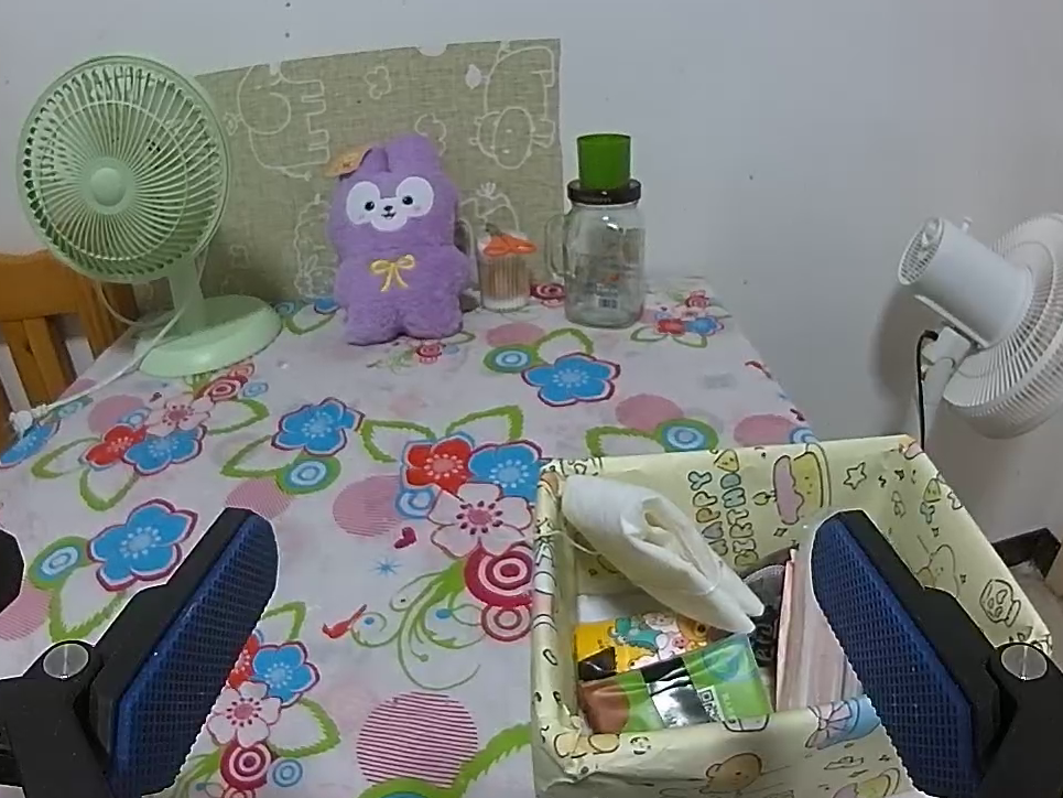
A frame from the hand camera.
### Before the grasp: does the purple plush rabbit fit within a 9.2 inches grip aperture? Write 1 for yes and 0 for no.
1

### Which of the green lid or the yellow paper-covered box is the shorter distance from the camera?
The yellow paper-covered box.

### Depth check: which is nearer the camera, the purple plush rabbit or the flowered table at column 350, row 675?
The flowered table.

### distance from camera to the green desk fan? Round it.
Roughly 20 inches.

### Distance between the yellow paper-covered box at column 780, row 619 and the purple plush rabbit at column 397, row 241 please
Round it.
Roughly 20 inches.

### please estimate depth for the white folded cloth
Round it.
Roughly 10 inches.

